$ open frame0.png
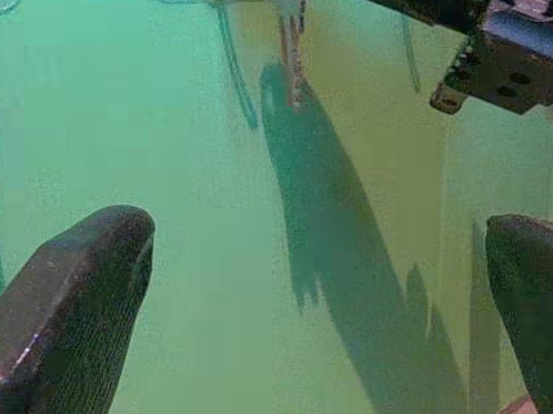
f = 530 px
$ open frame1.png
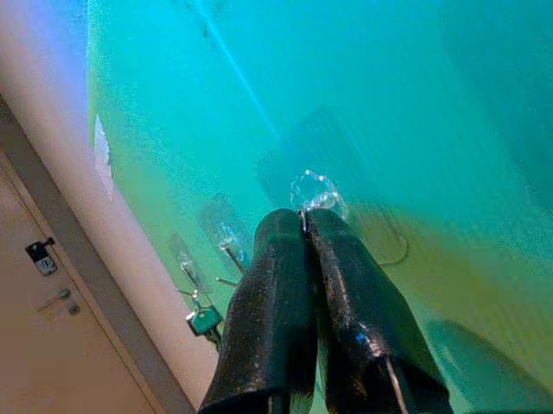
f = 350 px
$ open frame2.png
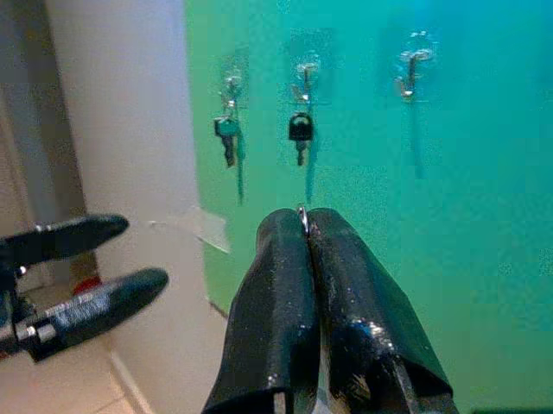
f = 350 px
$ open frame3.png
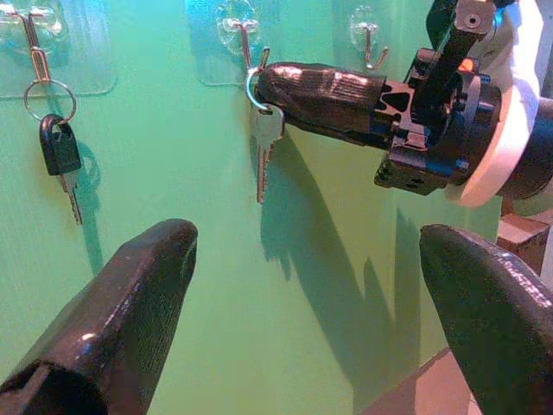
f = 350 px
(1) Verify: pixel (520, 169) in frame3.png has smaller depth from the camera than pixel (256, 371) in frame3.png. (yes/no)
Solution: Yes.
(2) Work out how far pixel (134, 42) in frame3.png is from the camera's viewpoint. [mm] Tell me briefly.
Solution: I'd estimate 146 millimetres.
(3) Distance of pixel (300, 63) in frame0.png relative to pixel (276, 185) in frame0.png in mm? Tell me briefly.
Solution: Roughly 48 millimetres in a straight line.
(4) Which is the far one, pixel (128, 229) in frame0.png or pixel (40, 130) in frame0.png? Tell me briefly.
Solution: I think pixel (40, 130) in frame0.png.
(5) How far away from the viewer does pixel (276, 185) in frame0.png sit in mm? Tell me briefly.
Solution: Roughly 209 millimetres from the viewpoint.
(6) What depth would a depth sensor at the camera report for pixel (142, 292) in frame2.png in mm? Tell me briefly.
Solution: Somewhere near 191 millimetres.
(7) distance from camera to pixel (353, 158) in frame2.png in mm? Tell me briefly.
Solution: Estimated at 260 millimetres.
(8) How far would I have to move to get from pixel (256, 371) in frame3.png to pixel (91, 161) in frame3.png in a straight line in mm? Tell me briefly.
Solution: I get 161 millimetres.
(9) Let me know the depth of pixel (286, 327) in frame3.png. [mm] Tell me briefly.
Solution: The depth is 233 millimetres.
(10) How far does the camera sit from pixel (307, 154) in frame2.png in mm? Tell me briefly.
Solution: 294 millimetres.
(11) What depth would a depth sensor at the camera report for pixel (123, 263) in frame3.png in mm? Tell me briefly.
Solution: The depth is 71 millimetres.
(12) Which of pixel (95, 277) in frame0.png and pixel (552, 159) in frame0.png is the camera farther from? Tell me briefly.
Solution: Pixel (552, 159) in frame0.png is deeper.
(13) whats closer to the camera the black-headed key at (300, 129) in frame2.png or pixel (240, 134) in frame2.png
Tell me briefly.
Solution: It looks like the black-headed key at (300, 129) in frame2.png is nearer.
